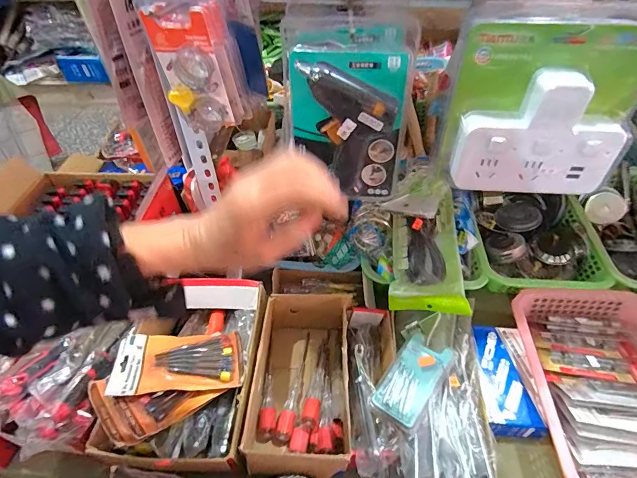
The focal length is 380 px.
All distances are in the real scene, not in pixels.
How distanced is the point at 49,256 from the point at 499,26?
396 mm

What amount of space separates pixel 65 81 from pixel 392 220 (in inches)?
80.43

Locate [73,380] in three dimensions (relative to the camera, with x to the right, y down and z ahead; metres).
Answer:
(-0.308, 0.178, 0.475)

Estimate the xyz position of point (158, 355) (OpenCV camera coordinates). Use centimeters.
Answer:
(-22.1, 16.0, 52.1)

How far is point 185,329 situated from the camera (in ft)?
2.04

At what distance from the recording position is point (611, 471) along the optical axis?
0.47 metres

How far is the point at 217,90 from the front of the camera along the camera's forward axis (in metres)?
0.40

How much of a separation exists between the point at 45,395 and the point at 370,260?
0.50 m

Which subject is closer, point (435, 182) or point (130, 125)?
point (130, 125)

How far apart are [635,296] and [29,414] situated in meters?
0.87

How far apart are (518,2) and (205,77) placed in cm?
32.5

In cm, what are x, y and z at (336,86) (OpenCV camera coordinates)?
(1.8, -14.9, 37.0)

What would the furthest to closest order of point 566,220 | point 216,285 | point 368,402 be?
point 566,220
point 216,285
point 368,402

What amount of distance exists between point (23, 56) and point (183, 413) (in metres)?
2.12

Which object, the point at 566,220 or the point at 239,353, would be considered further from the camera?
the point at 566,220

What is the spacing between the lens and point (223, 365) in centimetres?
52.1

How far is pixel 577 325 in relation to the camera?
59.2 cm

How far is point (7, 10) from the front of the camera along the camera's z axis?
1702 mm

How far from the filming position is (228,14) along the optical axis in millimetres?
399

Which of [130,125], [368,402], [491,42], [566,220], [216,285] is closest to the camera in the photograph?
[491,42]

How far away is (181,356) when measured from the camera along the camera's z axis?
52.8 centimetres

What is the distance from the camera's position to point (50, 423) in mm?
438

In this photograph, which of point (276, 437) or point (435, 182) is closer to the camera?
point (276, 437)
